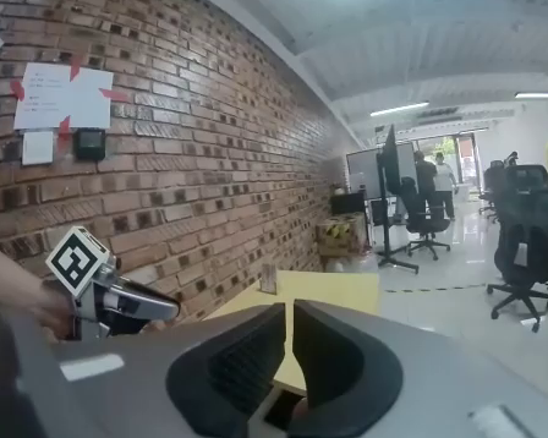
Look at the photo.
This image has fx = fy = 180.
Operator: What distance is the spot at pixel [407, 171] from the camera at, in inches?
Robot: I'd say 99.8 inches.
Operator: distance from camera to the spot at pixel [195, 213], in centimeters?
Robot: The spot at pixel [195, 213] sits about 72.0 centimeters away.
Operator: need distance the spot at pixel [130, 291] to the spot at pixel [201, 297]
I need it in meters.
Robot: Just about 0.544 meters.
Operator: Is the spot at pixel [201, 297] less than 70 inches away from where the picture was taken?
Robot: yes
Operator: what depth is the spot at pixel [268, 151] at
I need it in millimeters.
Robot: 1175 millimeters.
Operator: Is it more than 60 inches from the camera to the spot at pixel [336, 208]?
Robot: yes
